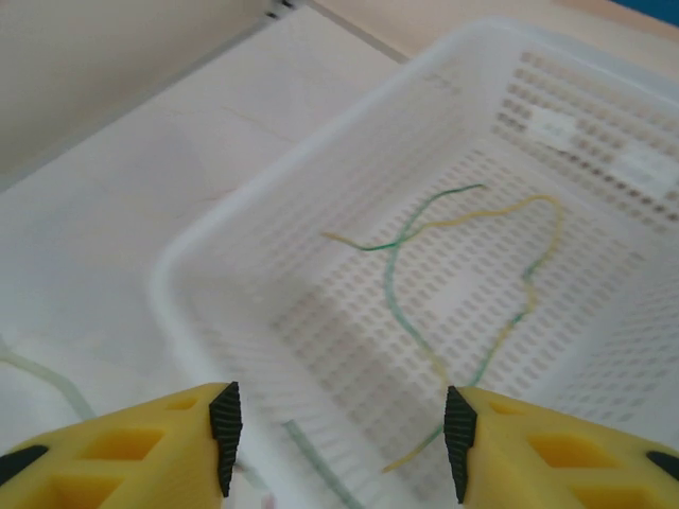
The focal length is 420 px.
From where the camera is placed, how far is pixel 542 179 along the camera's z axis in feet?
1.199

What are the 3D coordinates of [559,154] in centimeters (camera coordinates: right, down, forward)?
(18.7, -8.5, 34.9)

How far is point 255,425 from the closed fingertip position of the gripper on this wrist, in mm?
137

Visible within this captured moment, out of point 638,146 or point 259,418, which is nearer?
point 259,418

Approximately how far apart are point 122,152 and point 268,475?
40.7 centimetres

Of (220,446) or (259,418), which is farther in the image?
(259,418)

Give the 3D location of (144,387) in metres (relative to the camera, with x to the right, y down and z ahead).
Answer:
(-0.157, 0.108, 0.337)

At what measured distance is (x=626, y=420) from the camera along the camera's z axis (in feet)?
0.644

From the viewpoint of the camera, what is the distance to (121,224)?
1.378ft

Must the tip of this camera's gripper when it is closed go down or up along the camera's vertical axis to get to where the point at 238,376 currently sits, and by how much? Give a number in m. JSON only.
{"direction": "down", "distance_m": 0.036}

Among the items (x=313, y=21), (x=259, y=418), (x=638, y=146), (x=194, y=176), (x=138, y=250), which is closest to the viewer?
(x=259, y=418)

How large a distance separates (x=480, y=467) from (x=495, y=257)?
288 millimetres

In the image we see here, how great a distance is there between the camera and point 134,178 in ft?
1.468

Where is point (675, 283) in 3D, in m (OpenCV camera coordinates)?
(0.229, 0.020, 0.279)

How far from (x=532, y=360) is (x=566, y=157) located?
17.2 centimetres

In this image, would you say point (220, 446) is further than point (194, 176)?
No

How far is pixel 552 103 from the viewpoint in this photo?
33.4 centimetres

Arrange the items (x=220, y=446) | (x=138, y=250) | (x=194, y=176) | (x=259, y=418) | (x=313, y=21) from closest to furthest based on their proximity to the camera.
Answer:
(x=220, y=446)
(x=259, y=418)
(x=138, y=250)
(x=194, y=176)
(x=313, y=21)

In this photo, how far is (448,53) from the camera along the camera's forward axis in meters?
0.328

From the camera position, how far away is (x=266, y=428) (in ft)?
0.703

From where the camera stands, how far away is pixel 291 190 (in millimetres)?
303

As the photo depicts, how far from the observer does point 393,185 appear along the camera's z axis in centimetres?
37.0

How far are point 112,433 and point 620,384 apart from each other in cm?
25.3

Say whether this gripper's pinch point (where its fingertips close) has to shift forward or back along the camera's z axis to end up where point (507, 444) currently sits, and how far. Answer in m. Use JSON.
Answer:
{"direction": "back", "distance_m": 0.028}

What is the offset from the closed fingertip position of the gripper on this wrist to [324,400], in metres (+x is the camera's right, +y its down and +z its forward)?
(-0.011, 0.074, 0.214)

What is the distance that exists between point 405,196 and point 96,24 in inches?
16.85

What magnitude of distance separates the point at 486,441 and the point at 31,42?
0.599 meters
